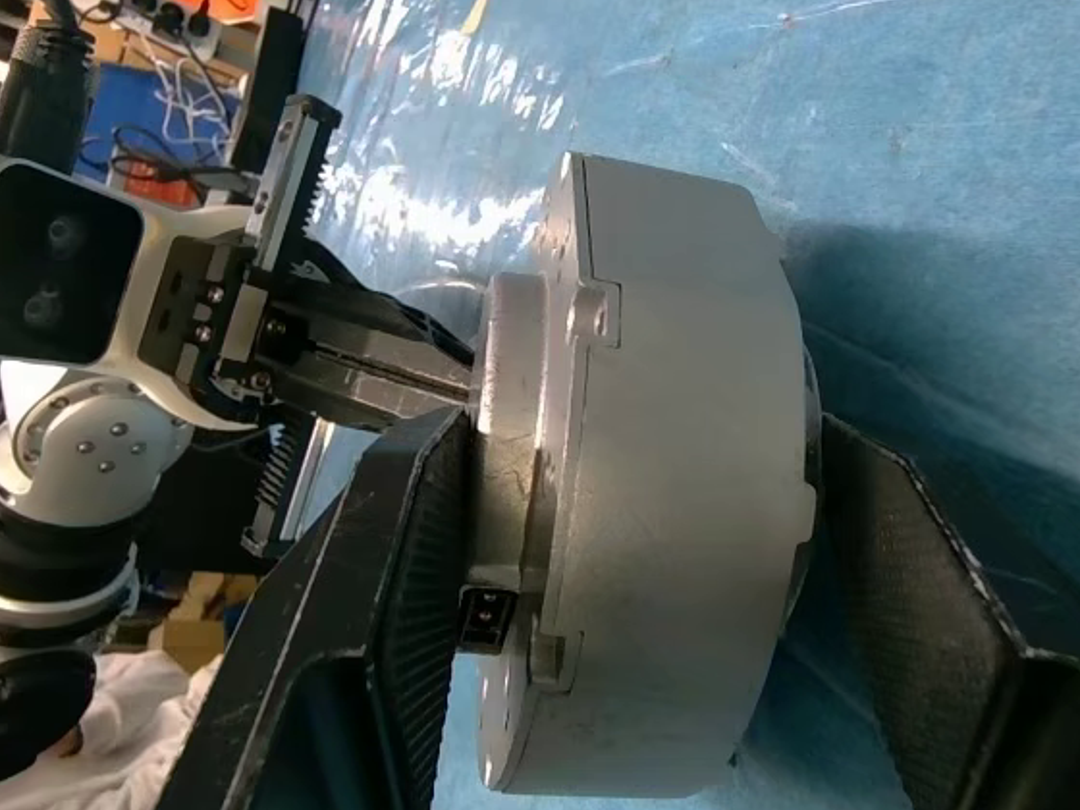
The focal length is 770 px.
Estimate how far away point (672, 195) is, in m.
0.105
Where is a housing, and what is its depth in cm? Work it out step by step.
Position in the image: (677, 467)
Endpoints: (479, 469), (814, 489)
Span in the image = √((814 − 479)² + (489 − 469)²) = 336 px
Real span ≈ 3.7 cm
Distance from the camera = focal length × real span / span in the image = 770 × 3.7 / 336 = 8.5 cm
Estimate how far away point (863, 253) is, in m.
0.112
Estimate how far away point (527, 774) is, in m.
0.091
